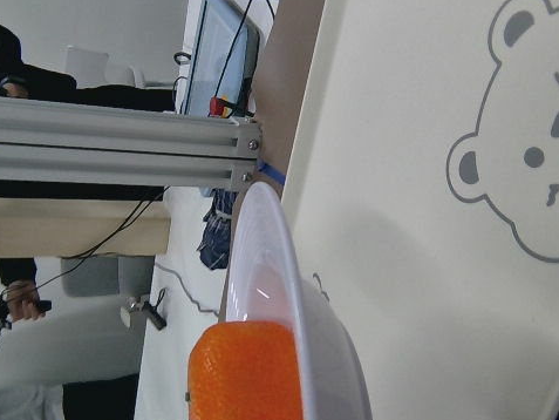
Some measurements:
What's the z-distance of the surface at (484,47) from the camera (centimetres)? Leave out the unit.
27.4
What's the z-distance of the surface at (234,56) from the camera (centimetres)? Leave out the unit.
78.7
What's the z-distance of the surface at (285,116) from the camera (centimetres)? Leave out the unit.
47.0
